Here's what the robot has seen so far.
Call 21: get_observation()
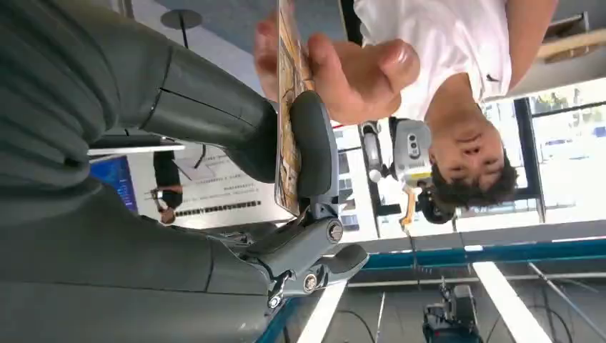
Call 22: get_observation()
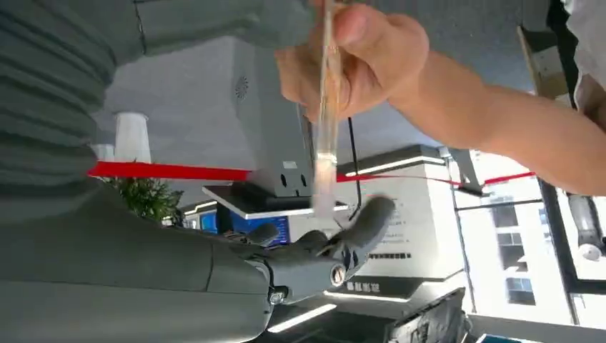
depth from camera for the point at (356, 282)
Roughly 5.84 m
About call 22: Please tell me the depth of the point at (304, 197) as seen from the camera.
Roughly 1.16 m
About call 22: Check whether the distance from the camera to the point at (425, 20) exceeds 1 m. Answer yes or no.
Yes
